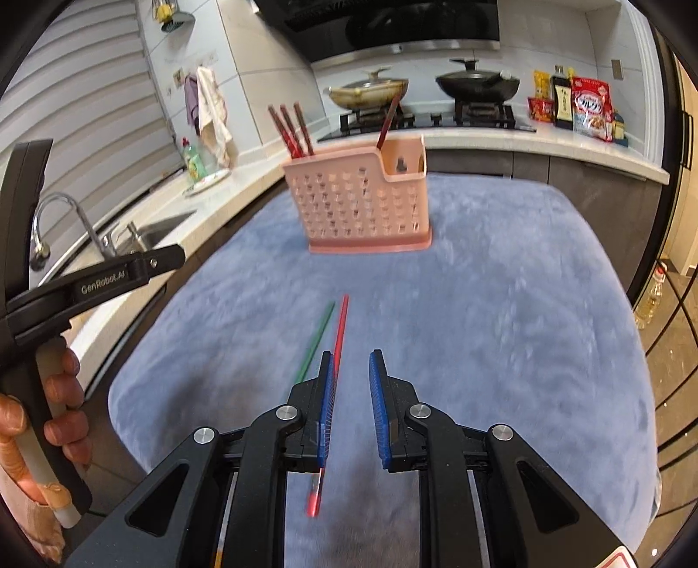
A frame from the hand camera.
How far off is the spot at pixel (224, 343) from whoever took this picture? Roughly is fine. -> 31cm
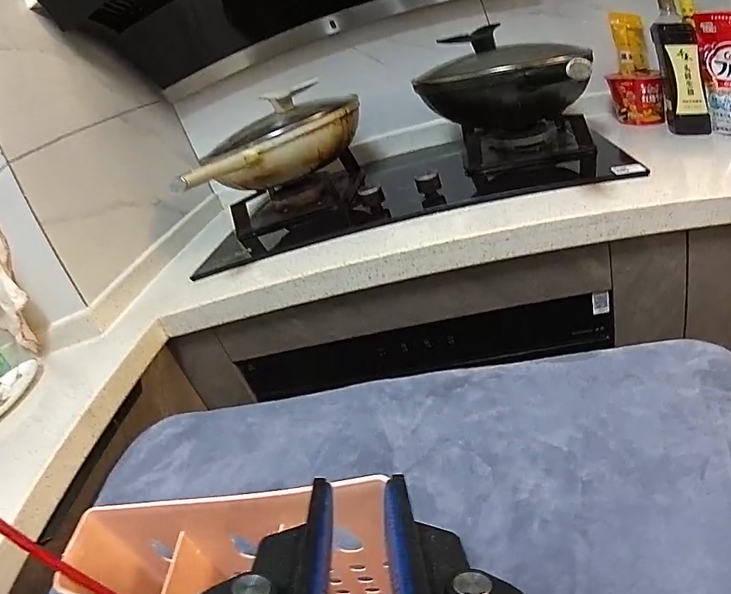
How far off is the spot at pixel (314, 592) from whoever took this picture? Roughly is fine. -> 7cm
